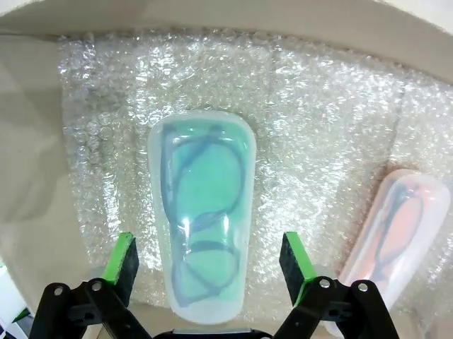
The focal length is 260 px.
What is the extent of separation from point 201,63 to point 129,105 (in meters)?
0.053

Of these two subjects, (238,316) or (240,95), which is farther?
(238,316)

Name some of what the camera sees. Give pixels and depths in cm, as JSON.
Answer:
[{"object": "pale pink case", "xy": [397, 233], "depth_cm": 15.3}, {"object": "mint green case", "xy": [202, 211], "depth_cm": 15.7}]

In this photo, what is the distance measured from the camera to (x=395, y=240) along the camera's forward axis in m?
0.155

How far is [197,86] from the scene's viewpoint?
14.3 centimetres

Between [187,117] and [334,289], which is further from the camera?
[187,117]

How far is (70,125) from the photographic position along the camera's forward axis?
0.472ft

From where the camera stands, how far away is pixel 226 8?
0.292 ft

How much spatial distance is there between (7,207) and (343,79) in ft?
0.665

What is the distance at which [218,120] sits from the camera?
14.4cm

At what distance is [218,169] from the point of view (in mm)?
149

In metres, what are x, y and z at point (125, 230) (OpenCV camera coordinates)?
(-0.080, 0.044, 0.188)

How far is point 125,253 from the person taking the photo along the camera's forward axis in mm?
114

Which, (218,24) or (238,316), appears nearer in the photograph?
(218,24)

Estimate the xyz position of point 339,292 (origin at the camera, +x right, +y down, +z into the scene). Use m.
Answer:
(0.046, 0.048, 0.090)

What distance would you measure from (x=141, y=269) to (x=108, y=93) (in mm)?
149

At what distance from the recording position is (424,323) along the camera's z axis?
7.25 inches

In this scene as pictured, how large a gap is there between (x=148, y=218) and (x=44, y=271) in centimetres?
8.8
